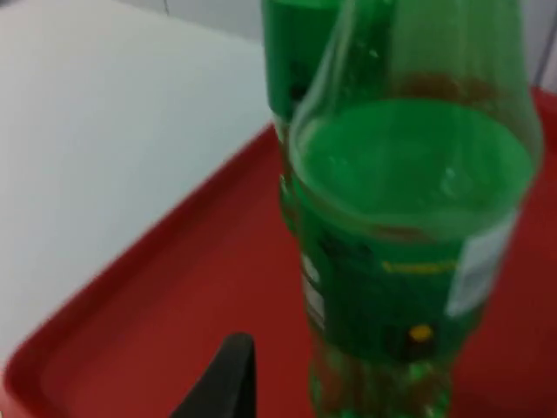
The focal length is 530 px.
Operator: Is the separation between the spot at pixel (238, 171) and the camera under 20 centimetres? Write 1 for yes and 0 for no.
Robot: 0
Operator: what is distance of the spot at pixel (370, 137) to the camera
I need it in cm. Answer in a sentence.
Robot: The scene depth at the spot at pixel (370, 137) is 13.7 centimetres.
Operator: What's the camera's distance to the spot at pixel (127, 339)? I need it in cm. Answer in a sentence.
Robot: The spot at pixel (127, 339) appears at a camera distance of 28.9 centimetres.
Operator: Tell me the distance between the spot at pixel (238, 171) and the spot at pixel (370, 137). I need it in cm. Answer in a sentence.
Robot: The actual distance between the spot at pixel (238, 171) and the spot at pixel (370, 137) is close to 23.5 centimetres.
Operator: Can you tell how far the spot at pixel (185, 66) is from the camera? I need it in cm. Answer in a sentence.
Robot: Looking through the camera, the spot at pixel (185, 66) is about 49.4 centimetres away.
